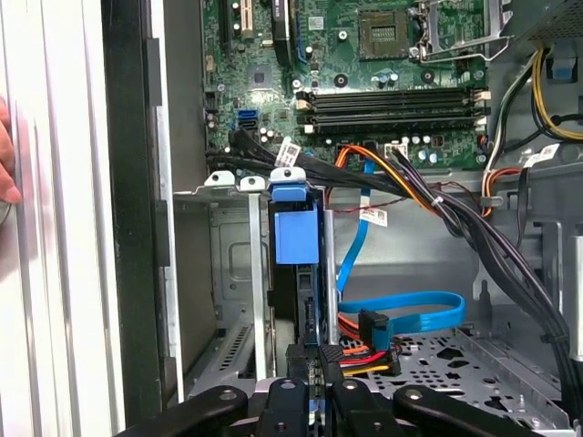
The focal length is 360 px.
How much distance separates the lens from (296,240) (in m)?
0.180

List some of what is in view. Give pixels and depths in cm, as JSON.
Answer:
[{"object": "grey metal drive cage", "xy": [232, 273], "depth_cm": 33.8}]

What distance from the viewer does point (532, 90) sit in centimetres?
28.8

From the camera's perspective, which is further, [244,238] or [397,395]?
[244,238]

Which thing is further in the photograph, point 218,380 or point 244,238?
point 244,238

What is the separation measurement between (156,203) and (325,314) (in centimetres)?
10.3

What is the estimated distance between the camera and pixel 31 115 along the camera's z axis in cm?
34.8

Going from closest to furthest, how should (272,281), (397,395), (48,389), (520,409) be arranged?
(397,395)
(272,281)
(520,409)
(48,389)

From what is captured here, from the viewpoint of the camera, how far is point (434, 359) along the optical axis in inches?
11.00

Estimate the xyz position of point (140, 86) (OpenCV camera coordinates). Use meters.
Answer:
(-0.068, -0.062, 0.164)

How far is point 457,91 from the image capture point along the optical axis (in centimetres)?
30.5

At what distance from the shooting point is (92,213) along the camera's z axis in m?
0.349

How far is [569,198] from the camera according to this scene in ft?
0.715

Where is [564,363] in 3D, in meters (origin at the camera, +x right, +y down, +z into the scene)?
(0.151, 0.077, 0.196)

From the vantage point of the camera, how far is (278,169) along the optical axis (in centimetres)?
17.8

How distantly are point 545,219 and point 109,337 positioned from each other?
383 mm

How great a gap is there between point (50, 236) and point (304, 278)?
0.294 metres

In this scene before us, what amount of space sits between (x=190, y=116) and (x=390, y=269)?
21.8 centimetres
